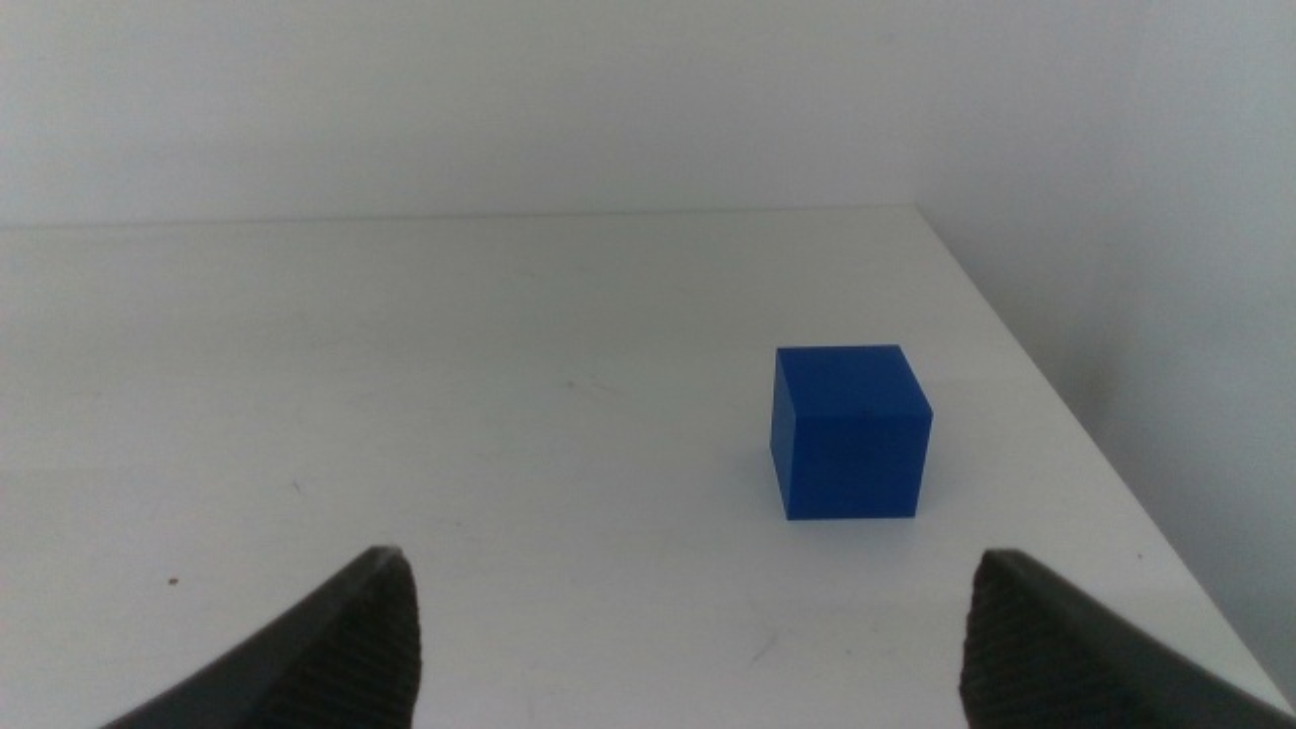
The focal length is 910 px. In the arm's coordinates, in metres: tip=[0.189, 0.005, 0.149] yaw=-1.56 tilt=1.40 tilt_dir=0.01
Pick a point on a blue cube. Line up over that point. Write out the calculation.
Blue cube: at (849, 432)
Going straight down, the gripper lands: below the picture
Offset right in the picture ≈ 0.069 m
Offset up in the picture ≈ 0.196 m
Picture right, in the arm's axes = (cos(yaw), sin(yaw)) = (cos(-1.56), sin(-1.56)) = (0.011, -1.000)
Picture up, in the arm's axes = (-sin(yaw), cos(yaw)) = (1.000, 0.011)
Move = offset right × picture right + offset up × picture up = 0.069 × (0.011, -1.000) + 0.196 × (1.000, 0.011) = (0.197, -0.067) m
Target = tip + move = (0.189, 0.005) + (0.197, -0.067) = (0.386, -0.062) m
Length of the move = √(0.197² + (-0.067)²) = 0.208 m
Lined up to begin with (within 0.02 m)? 0.208 ≥ 0.02, so no
